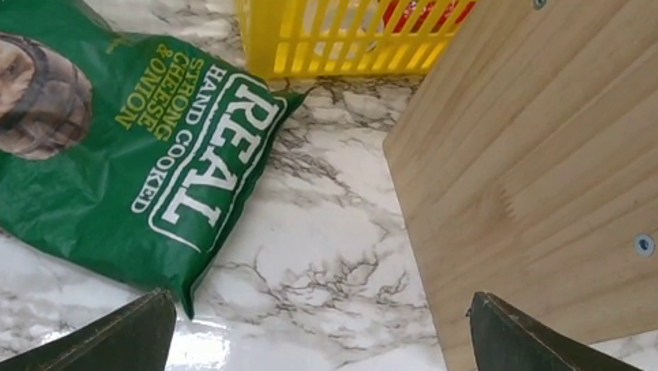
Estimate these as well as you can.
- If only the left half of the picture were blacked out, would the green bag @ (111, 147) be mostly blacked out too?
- Yes.
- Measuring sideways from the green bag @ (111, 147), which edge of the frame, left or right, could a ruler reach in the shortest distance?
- Left.
